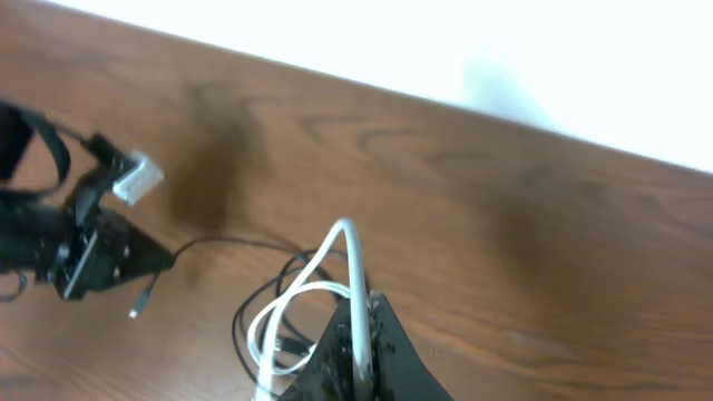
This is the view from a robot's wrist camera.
Point [671, 293] — depth?
[1] 94 cm [2] 45 cm
[2] 45 cm
Tell me the distance between the camera and point [664, 198].
[1] 23 cm [2] 50 cm
[2] 50 cm
Where along the depth axis is point [676, 323], counting from the camera?
[1] 162 cm [2] 84 cm [3] 43 cm [4] 23 cm
[3] 43 cm
What distance separates point [287, 69] from the camera?
[1] 99 cm [2] 60 cm [3] 162 cm [4] 266 cm
[2] 60 cm
